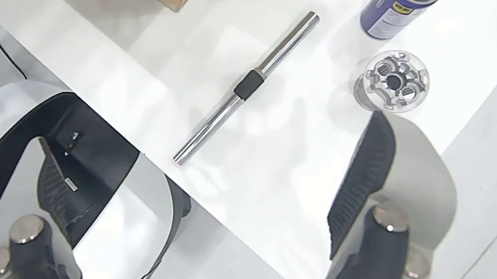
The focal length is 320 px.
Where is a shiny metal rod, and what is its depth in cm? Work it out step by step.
Location: (256, 77)
Edge pixels: (175, 162), (315, 13)
Size in the image = sqrt((315 - 175)**2 + (162 - 13)**2) = 204 px
True size ~ 23.2 cm
Depth = focal length * true size / size in the image = 320 * 23.2 / 204 = 36.4 cm
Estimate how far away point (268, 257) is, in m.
0.349
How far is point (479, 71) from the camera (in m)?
0.327
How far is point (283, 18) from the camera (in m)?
0.370
